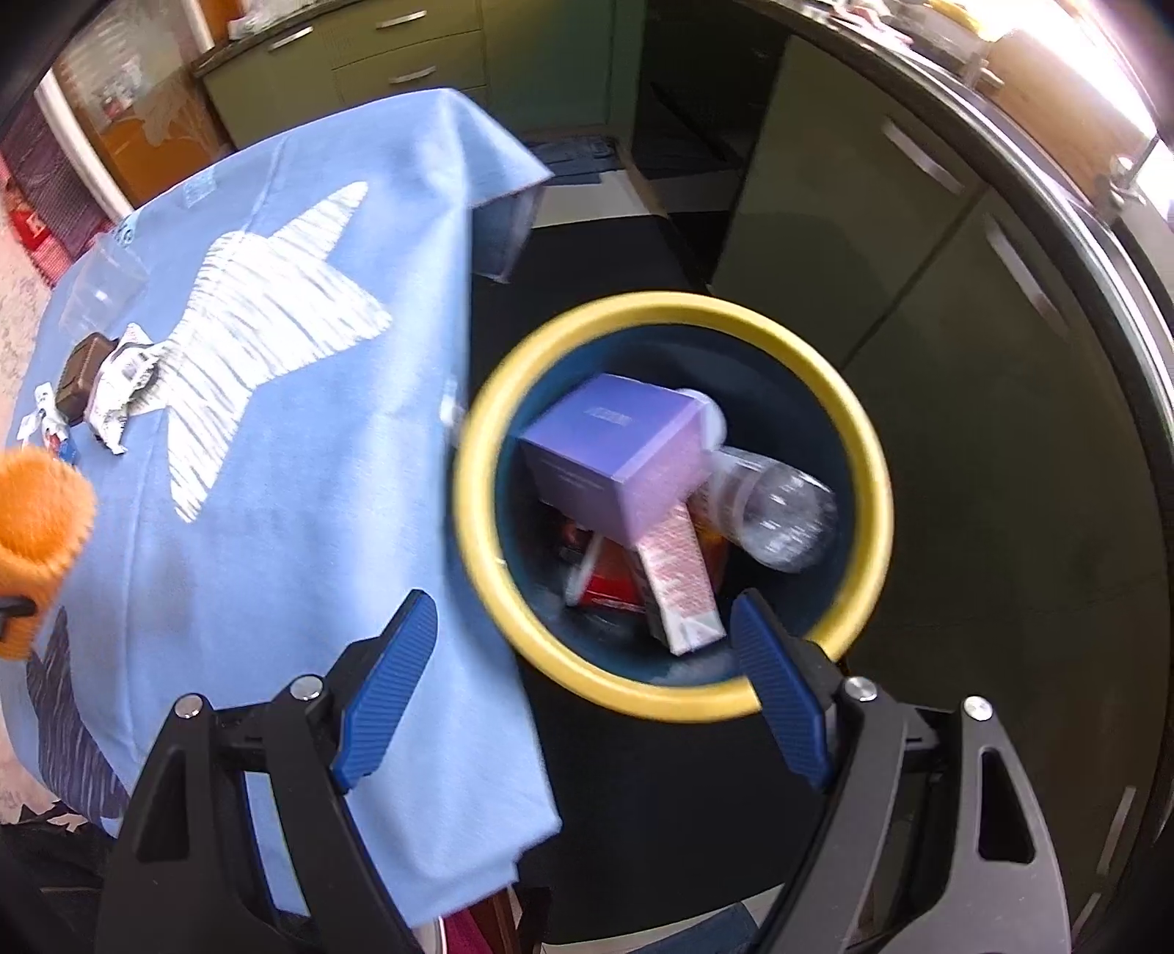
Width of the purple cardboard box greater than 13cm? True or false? False
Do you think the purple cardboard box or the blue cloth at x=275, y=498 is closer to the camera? The blue cloth
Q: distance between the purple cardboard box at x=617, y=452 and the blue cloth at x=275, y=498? 16cm
